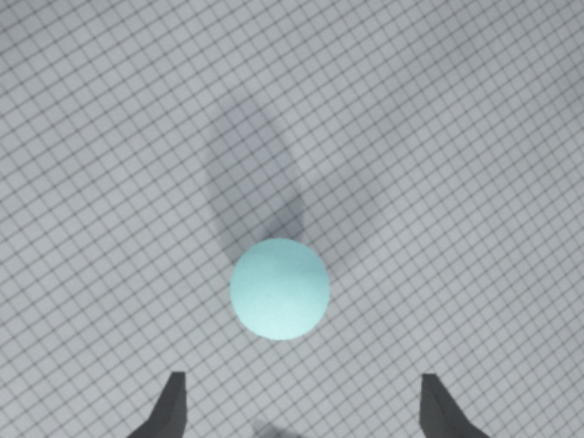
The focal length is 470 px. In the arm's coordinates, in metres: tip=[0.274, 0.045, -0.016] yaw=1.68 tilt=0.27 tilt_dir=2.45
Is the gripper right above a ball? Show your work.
Ball: pixel (280, 288)
Going straight down, the gripper lands at: (268, 337)
Error right in the picture ~ 0.002 m
Error up in the picture ~ 0.031 m
Picture right, in the arm's axes = (cos(yaw), sin(yaw)) = (cos(1.68), sin(1.68)) = (-0.109, 0.994)
Picture up, in the arm's axes = (-sin(yaw), cos(yaw)) = (-0.994, -0.109)
Move = error right * picture right + error up * picture up = 0.002 * (-0.109, 0.994) + 0.031 * (-0.994, -0.109) = (-0.031, -0.001) m
Target = tip + move = (0.274, 0.045) + (-0.031, -0.001) = (0.243, 0.044) m
Distance to move = sqrt((-0.031)**2 + (-0.001)**2) = 0.031 m
Lined up (within 0.02 m)? 0.031 >= 0.02, so no
